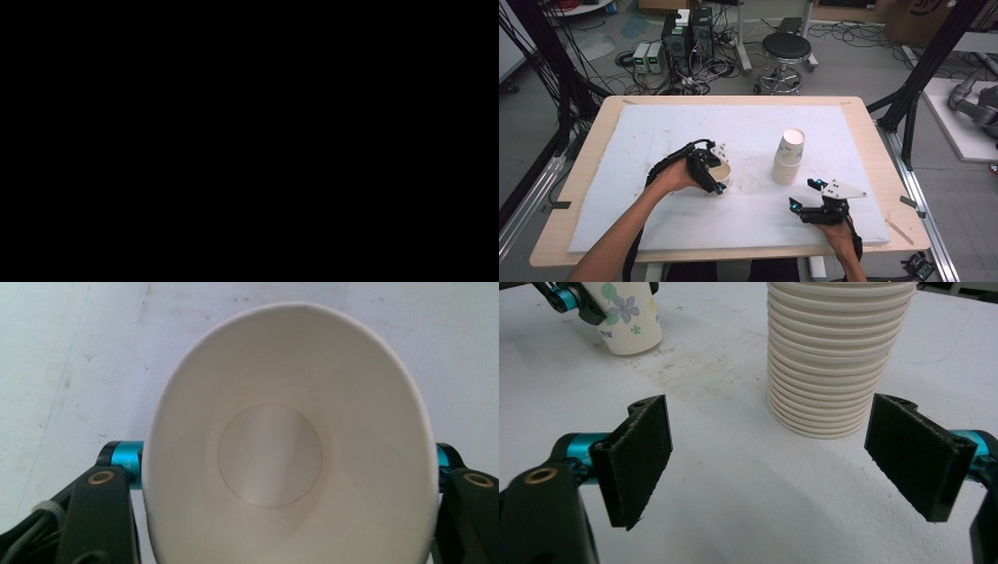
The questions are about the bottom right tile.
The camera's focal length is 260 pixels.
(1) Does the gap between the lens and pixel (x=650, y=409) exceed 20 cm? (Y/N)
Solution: N
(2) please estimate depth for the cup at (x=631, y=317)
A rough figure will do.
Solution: 22 cm
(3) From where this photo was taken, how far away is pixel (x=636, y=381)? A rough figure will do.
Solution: 22 cm
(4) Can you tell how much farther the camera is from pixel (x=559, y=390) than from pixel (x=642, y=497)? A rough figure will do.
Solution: 13 cm
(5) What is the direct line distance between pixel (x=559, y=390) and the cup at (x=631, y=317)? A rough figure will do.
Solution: 9 cm
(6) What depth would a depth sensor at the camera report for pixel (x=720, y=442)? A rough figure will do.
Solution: 16 cm
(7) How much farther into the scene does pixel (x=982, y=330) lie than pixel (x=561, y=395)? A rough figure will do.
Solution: 6 cm
